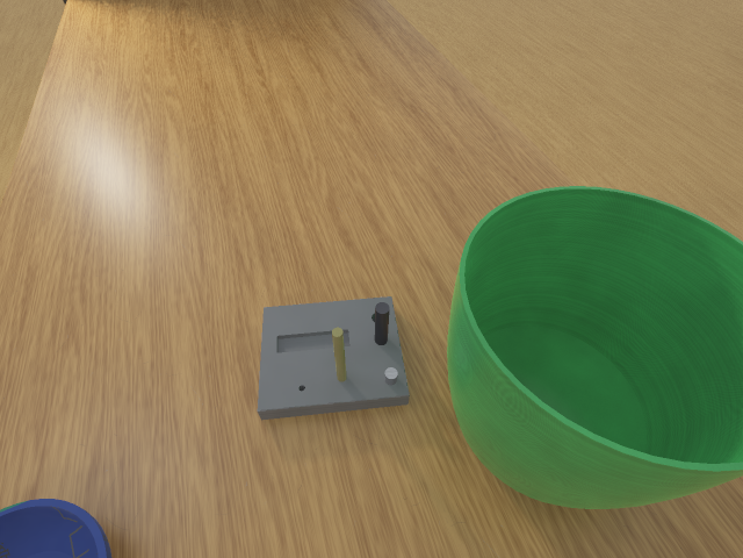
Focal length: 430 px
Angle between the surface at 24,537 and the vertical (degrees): 54°
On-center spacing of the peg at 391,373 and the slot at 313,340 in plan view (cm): 6cm
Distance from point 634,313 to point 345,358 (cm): 20cm
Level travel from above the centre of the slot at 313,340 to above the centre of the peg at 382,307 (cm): 5cm
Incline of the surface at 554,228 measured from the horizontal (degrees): 88°
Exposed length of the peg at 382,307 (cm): 4cm
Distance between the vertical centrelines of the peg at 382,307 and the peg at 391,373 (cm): 3cm
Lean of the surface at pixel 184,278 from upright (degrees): 90°
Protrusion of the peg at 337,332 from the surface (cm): 6cm
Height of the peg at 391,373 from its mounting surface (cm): 1cm
